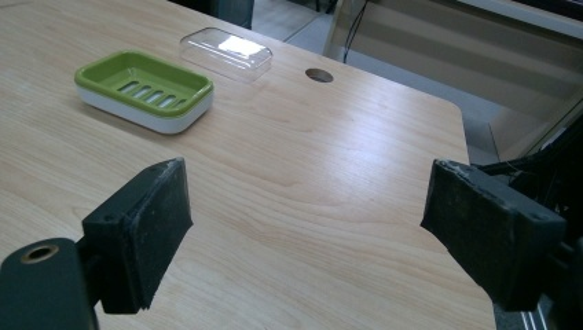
Horizontal centring requires the green soap dish seen at column 132, row 85 to move toward the right.
the location of the lid seen at column 215, row 50 relative to the green soap dish seen at column 132, row 85, in camera left/right, up/down, forward/back: 8.1 centimetres right, 7.4 centimetres up and 8.0 centimetres forward
